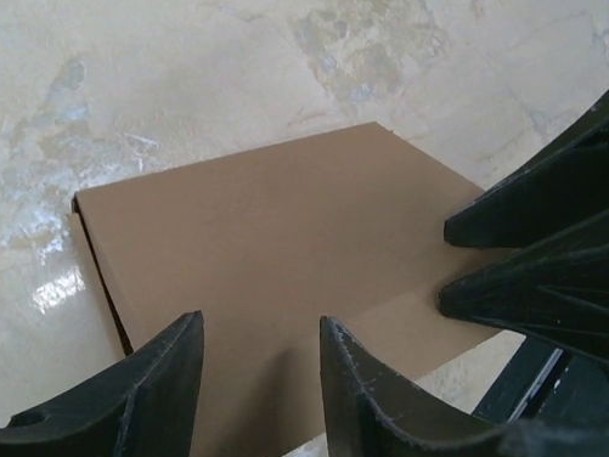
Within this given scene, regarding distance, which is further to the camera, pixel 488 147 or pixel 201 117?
pixel 488 147

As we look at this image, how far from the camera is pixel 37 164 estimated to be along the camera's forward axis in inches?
9.78

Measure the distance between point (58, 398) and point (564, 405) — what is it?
0.389m

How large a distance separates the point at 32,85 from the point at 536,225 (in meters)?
0.265

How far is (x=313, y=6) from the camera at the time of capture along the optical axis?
35.5 centimetres

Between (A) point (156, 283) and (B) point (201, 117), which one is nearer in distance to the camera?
(A) point (156, 283)

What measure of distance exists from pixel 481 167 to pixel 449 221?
20.3cm

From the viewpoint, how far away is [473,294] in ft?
0.559

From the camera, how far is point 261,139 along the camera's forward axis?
311mm

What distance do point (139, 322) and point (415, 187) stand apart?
156 mm

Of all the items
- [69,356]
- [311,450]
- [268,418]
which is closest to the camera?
[268,418]

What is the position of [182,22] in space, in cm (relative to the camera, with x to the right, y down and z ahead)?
(-7.9, -13.3, 30.6)

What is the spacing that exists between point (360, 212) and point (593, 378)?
28.6cm

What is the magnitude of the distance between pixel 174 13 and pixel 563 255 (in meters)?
0.270

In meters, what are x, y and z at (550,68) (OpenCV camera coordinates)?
(0.233, -0.152, 0.461)

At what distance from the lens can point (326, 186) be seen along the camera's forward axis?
24.9 centimetres

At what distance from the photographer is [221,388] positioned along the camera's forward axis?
0.494 feet

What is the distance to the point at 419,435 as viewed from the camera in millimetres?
60

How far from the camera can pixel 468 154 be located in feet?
1.270

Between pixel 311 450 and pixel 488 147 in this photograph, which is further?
pixel 488 147

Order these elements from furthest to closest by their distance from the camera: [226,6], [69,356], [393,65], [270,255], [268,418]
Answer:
1. [393,65]
2. [226,6]
3. [69,356]
4. [270,255]
5. [268,418]

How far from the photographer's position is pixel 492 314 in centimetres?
17.2

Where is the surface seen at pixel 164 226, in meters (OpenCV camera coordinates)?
(-0.063, -0.001, 0.213)
